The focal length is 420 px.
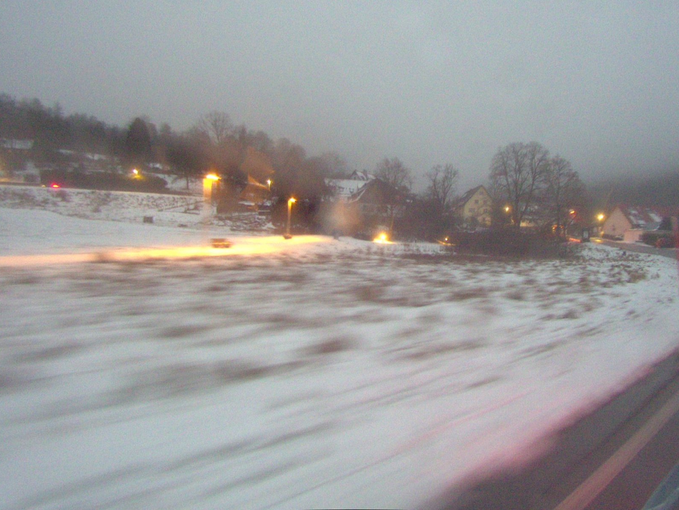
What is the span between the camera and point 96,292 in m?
9.65

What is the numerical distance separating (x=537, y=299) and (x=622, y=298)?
3.24 meters

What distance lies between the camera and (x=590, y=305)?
985 centimetres

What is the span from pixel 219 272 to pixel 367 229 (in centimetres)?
5577

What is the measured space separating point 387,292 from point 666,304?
7654mm

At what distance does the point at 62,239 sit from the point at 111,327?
34122 millimetres

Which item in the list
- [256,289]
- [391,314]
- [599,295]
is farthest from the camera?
[599,295]

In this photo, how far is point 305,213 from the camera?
70647 millimetres

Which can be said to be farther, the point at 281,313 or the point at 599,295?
the point at 599,295

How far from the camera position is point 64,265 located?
1487 centimetres

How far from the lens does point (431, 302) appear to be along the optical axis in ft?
29.8

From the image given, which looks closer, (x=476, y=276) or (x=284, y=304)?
(x=284, y=304)

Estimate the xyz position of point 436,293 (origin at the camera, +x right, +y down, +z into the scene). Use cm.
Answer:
(245, 93, 1058)

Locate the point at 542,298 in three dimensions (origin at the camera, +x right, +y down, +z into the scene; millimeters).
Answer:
(5159, 1065, 10523)

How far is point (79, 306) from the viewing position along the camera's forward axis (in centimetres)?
766

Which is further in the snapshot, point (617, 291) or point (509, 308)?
point (617, 291)

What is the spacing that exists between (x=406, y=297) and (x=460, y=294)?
5.72ft

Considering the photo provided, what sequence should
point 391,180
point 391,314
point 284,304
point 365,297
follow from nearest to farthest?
point 391,314 → point 284,304 → point 365,297 → point 391,180

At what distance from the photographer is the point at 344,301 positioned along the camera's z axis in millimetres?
8897

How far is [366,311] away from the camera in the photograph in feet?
25.3

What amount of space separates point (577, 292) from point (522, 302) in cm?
289

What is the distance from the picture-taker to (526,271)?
1804 cm

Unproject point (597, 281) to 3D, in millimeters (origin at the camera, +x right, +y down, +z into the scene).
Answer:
(9768, 948, 15560)
